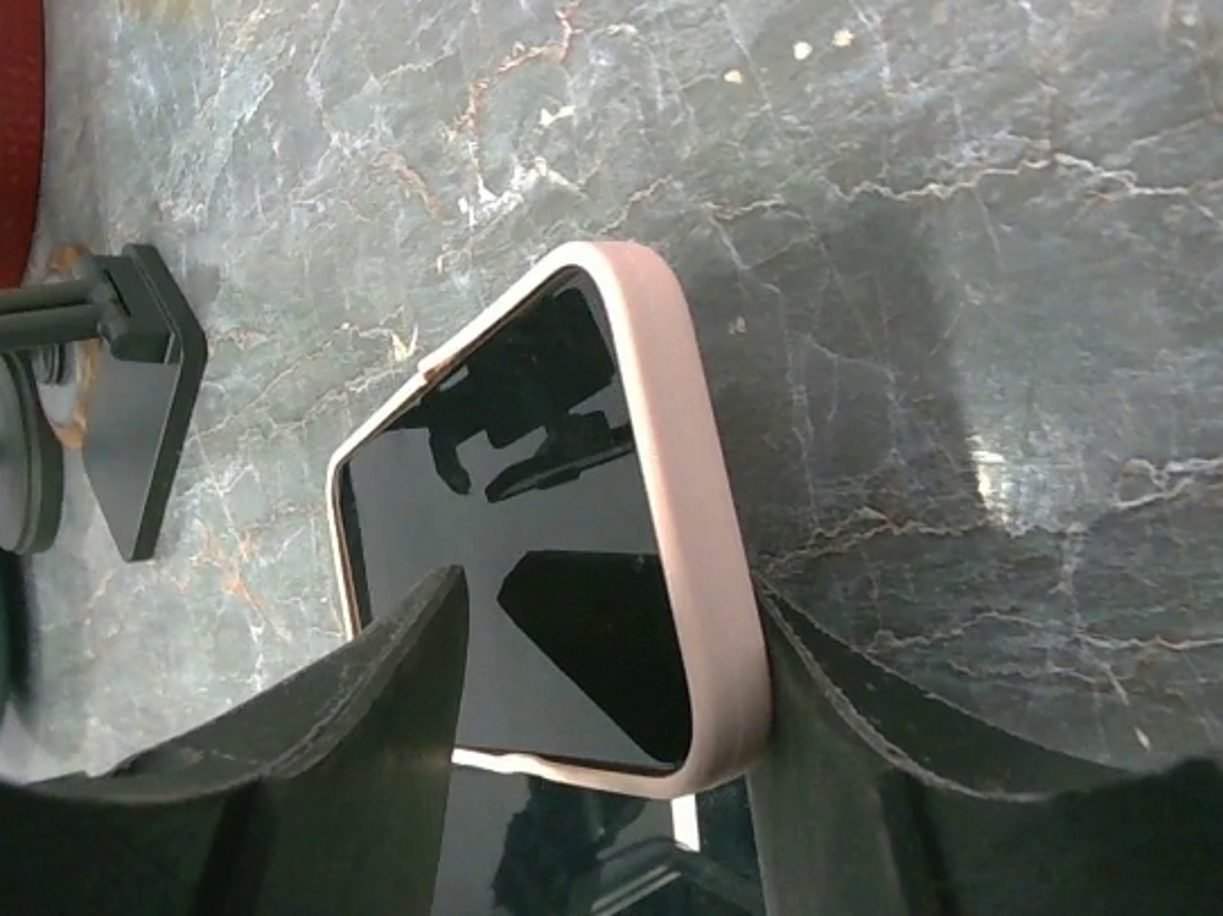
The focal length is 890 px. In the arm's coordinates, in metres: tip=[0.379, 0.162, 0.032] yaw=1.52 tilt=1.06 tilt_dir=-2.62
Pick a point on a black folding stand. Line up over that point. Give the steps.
Black folding stand: at (19, 341)
Where the gripper would land: (598, 589)
Gap right in the image ~ -0.238 m
Gap up in the image ~ 0.057 m
Image right, in the arm's axes = (cos(yaw), sin(yaw)) = (cos(1.52), sin(1.52)) = (0.051, 0.999)
Image up, in the arm's axes = (-sin(yaw), cos(yaw)) = (-0.999, 0.051)
Move = gap right * image right + gap up * image up = -0.238 * (0.051, 0.999) + 0.057 * (-0.999, 0.051) = (-0.069, -0.235) m
Goal = tip + move = (0.379, 0.162) + (-0.069, -0.235) = (0.310, -0.073) m
Distance to move = sqrt((-0.069)**2 + (-0.235)**2) = 0.245 m
Lined up before the move (within 0.02 m)? 0.245 >= 0.02, so no
